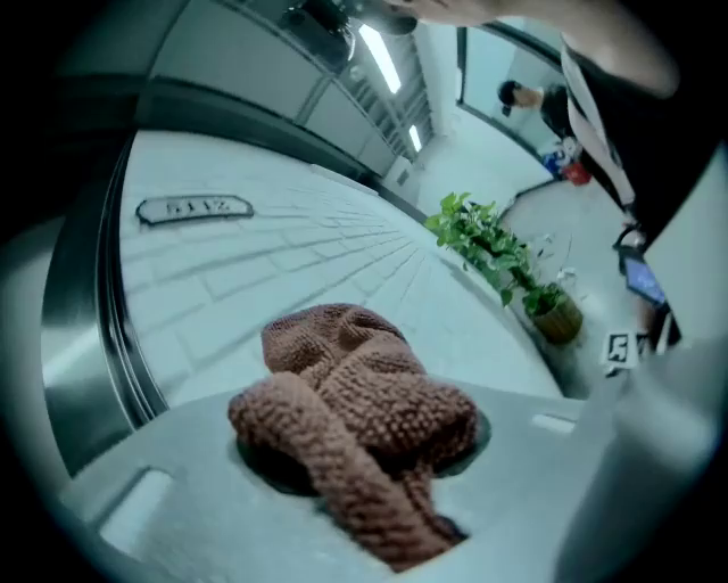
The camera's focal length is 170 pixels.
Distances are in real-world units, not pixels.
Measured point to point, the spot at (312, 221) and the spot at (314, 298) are 347 mm apart.
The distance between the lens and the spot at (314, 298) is 279 mm.
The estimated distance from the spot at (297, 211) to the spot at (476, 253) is 1355 mm.
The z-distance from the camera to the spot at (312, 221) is 519 mm.
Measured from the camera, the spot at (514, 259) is 871 mm away.
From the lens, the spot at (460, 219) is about 1218 mm away.
